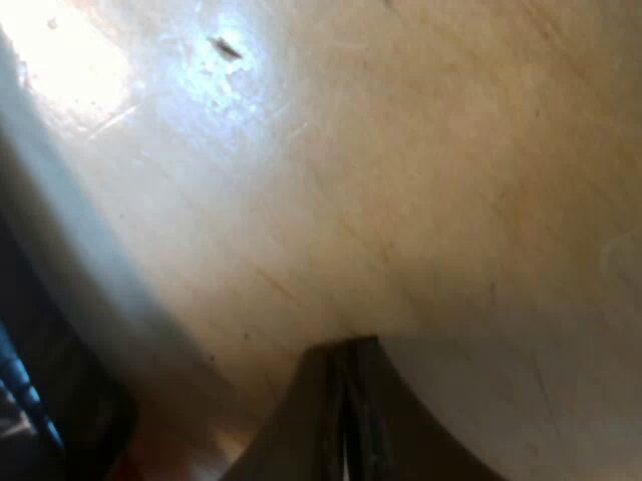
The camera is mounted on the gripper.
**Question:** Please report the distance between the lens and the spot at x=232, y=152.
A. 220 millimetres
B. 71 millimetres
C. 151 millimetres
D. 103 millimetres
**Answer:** D

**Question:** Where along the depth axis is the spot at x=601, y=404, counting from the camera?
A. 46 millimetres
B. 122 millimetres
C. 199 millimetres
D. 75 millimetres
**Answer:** B

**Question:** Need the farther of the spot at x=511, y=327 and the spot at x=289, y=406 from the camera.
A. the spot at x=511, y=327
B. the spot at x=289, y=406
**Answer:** A

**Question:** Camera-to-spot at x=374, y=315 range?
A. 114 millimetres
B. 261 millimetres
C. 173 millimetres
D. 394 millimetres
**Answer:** A

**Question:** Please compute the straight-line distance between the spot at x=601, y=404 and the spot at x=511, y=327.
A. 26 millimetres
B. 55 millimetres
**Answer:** A

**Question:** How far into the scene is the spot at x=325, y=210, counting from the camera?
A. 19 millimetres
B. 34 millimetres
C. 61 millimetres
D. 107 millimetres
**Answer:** D

